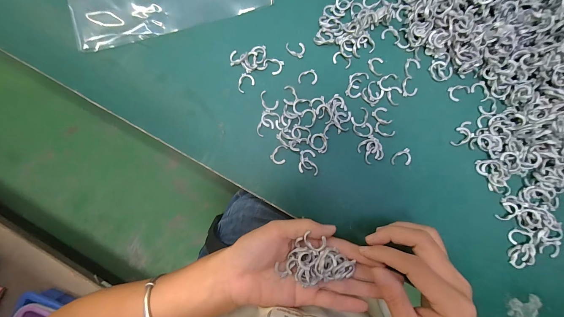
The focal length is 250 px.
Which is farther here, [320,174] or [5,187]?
[5,187]

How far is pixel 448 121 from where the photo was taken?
0.276m

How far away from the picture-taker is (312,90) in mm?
278

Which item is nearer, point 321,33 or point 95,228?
point 321,33

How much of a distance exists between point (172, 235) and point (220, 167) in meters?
0.856

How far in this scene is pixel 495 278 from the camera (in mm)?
267

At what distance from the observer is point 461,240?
27.7cm

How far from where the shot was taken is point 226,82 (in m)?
0.275

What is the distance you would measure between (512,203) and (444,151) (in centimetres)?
8.6

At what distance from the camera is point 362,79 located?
277 millimetres

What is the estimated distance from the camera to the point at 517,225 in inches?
10.50

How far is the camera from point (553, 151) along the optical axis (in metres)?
0.259

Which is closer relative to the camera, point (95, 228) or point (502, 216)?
point (502, 216)

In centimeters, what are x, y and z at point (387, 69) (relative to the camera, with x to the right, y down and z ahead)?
(11.7, -9.9, 27.9)

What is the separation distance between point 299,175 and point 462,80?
20.8 centimetres

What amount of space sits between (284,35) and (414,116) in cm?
16.9

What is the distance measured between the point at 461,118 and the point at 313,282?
0.234 metres

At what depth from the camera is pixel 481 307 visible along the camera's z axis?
0.893 ft

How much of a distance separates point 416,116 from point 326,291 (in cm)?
20.5

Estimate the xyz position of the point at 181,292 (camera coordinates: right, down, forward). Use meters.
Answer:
(-0.093, 0.125, 0.233)

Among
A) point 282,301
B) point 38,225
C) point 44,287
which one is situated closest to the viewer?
point 282,301

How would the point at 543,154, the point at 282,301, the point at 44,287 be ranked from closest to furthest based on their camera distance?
the point at 282,301, the point at 543,154, the point at 44,287

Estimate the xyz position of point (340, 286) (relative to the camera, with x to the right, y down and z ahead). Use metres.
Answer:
(0.053, 0.115, 0.226)
